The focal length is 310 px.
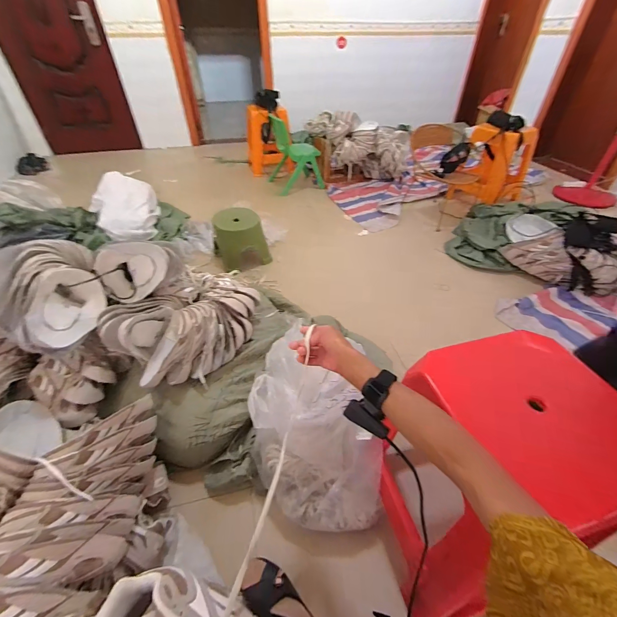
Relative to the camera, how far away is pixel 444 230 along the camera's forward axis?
1892 millimetres

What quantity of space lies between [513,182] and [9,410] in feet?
9.543

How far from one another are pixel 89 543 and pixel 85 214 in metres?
1.690

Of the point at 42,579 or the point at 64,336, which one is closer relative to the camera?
the point at 42,579

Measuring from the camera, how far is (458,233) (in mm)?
1850

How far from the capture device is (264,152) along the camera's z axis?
257.7 centimetres

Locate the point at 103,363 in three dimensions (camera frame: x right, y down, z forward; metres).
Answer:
(-0.616, 0.166, 0.921)

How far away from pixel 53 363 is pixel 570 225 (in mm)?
2322

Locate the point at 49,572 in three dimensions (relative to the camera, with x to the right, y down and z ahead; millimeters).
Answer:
(-434, 441, 514)

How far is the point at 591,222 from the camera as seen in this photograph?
1.527 meters

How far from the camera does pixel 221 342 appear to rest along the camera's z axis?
35.92 inches

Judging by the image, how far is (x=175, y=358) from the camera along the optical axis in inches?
32.71

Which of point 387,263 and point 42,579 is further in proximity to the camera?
point 387,263

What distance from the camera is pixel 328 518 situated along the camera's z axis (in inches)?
28.46

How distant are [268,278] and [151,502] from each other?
3.305 feet

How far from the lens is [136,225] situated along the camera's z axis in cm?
173.7

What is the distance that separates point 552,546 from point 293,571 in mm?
684

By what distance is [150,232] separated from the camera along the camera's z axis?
175.0 cm

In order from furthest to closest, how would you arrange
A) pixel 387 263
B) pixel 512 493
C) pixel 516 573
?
pixel 387 263 → pixel 512 493 → pixel 516 573

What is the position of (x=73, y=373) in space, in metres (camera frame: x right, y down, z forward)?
(-0.680, 0.189, 0.890)

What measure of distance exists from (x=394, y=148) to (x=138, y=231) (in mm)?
1979

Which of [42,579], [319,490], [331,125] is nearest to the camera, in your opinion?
[42,579]
